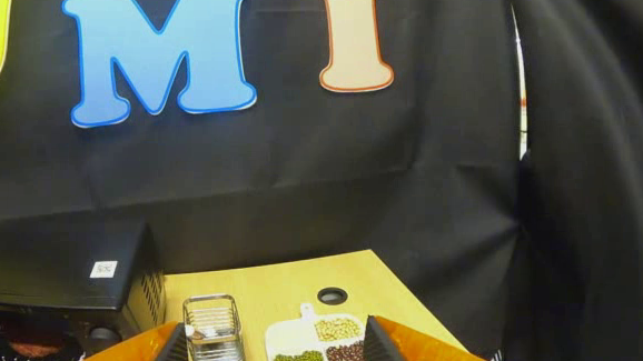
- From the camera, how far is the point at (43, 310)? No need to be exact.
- Approx. 27 cm
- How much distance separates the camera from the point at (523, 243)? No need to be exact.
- Approx. 71 cm
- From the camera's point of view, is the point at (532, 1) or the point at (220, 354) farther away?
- The point at (532, 1)
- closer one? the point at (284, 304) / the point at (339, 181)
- The point at (284, 304)
